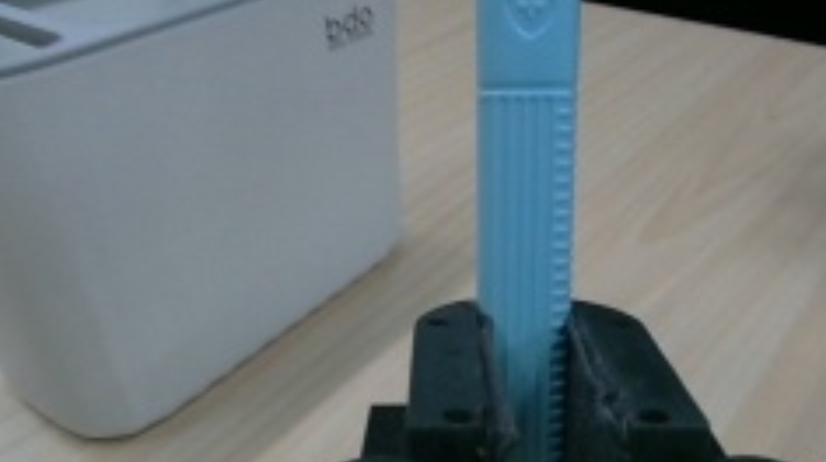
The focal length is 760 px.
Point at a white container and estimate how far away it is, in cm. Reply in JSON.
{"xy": [120, 103], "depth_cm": 17.5}
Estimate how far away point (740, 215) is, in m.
0.33
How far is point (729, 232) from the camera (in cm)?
31.4
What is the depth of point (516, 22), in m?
0.08
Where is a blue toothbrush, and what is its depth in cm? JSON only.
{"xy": [530, 253], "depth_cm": 8.6}
